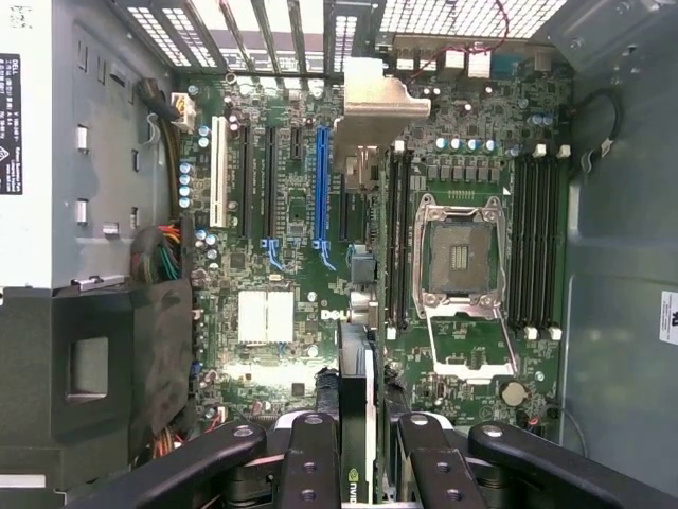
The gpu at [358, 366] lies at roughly 5.6 inches from the camera.
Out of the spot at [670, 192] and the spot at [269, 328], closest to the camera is the spot at [670, 192].
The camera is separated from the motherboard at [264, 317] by 13.3 inches.
